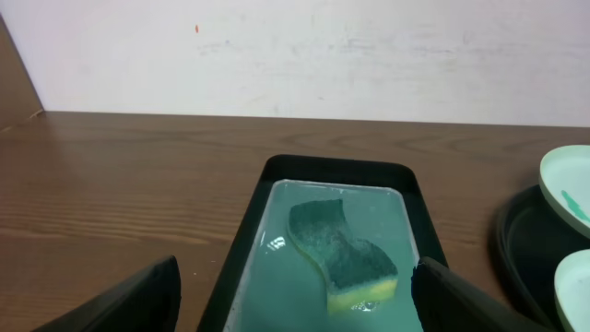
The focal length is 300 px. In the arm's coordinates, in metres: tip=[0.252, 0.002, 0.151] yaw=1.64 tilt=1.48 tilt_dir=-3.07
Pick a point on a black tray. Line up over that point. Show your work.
Black tray: pixel (533, 241)
Spot straight below the gripper: below the image
Offset right in the image ~ 0.264 m
Offset up in the image ~ 0.173 m
Image right, in the arm's axes = (cos(yaw), sin(yaw)) = (cos(1.64), sin(1.64)) = (-0.069, 0.998)
Image up, in the arm's axes = (-sin(yaw), cos(yaw)) = (-0.998, -0.069)
Move = offset right * image right + offset up * image up = 0.264 * (-0.069, 0.998) + 0.173 * (-0.998, -0.069) = (-0.191, 0.252) m
Target = tip + move = (0.252, 0.002) + (-0.191, 0.252) = (0.061, 0.254) m
Length of the move = sqrt((-0.191)**2 + 0.252**2) = 0.316 m
Lined up to begin with (within 0.02 m)? 0.316 >= 0.02, so no
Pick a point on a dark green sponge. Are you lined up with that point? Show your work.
Dark green sponge: pixel (357, 267)
Spot straight below the gripper: below the image
Offset right in the image ~ 0.056 m
Offset up in the image ~ 0.112 m
Image right, in the arm's axes = (cos(yaw), sin(yaw)) = (cos(1.64), sin(1.64)) = (-0.069, 0.998)
Image up, in the arm's axes = (-sin(yaw), cos(yaw)) = (-0.998, -0.069)
Move = offset right * image right + offset up * image up = 0.056 * (-0.069, 0.998) + 0.112 * (-0.998, -0.069) = (-0.116, 0.048) m
Target = tip + move = (0.252, 0.002) + (-0.116, 0.048) = (0.136, 0.050) m
Length of the move = sqrt((-0.116)**2 + 0.048**2) = 0.126 m
Lined up (within 0.02 m)? 0.126 >= 0.02, so no
